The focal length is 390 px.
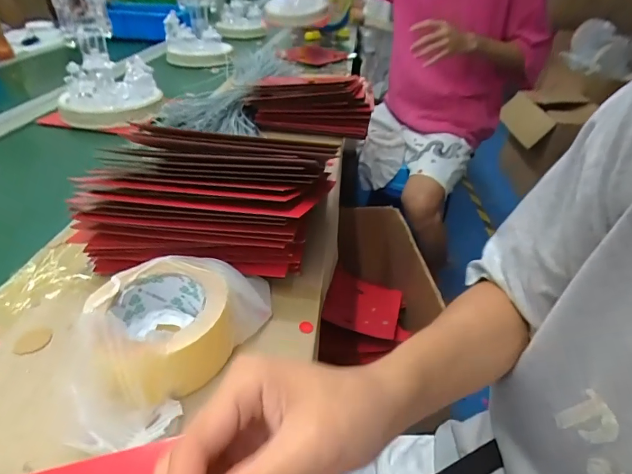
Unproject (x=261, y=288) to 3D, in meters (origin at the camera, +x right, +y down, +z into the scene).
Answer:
(-0.056, 0.053, 0.404)

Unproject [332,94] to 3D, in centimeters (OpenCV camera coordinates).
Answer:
(3.1, -26.2, 72.1)

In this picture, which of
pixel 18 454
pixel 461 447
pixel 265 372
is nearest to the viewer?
pixel 265 372

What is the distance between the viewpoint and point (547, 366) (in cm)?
28.6

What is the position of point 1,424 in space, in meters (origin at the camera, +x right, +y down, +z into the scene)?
(-0.237, 0.142, 0.295)

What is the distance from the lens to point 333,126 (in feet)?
2.525

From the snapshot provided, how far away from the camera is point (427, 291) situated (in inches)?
42.50

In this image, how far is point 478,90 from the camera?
1.134 m

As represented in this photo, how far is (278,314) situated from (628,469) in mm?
282

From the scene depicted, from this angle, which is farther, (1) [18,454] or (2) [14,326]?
(2) [14,326]

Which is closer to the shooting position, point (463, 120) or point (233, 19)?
point (463, 120)

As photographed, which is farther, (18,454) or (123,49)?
(123,49)

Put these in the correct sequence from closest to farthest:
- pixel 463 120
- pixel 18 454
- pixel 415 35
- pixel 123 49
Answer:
pixel 18 454, pixel 415 35, pixel 463 120, pixel 123 49

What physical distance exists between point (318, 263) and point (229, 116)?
384 mm

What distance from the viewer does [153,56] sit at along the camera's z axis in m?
1.361

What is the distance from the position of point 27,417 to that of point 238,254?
0.212 metres

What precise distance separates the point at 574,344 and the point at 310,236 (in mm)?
289

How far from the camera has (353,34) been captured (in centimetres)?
209.0

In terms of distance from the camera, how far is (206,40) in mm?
1411

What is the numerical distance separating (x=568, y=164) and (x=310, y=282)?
0.260 meters

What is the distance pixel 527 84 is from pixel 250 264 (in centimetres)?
115.4

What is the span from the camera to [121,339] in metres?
0.273

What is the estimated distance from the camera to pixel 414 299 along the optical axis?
3.505ft
